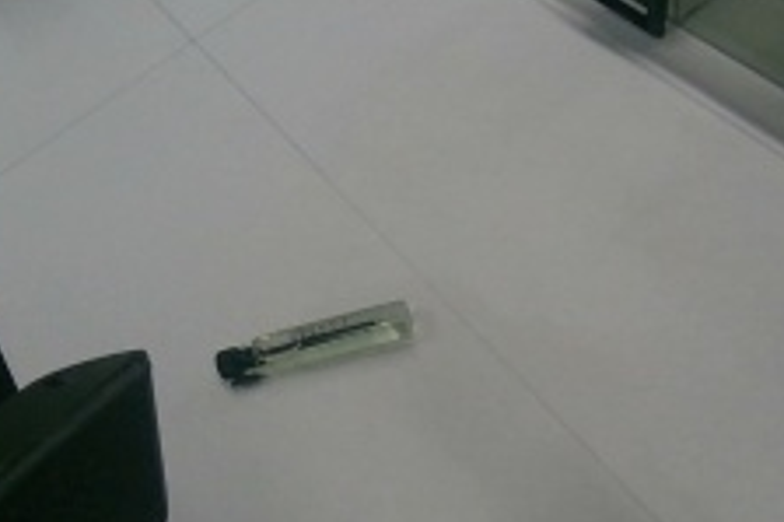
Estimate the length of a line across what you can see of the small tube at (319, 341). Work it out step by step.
Physical span ≈ 5.2 cm
Opposite edges: (217, 368), (410, 319)
Apparent span = √((410 - 217)² + (368 - 319)²) = 199 px
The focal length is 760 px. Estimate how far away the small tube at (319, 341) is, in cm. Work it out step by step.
Depth = focal length · physical span / apparent span = 760 · 5.2 / 199 = 19.9 cm
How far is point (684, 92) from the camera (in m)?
0.219
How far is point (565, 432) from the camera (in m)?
0.179
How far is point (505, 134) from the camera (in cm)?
22.6
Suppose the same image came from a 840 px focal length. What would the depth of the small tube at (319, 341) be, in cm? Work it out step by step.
Depth = focal length · physical span / apparent span = 840 · 5.2 / 199 = 21.9 cm
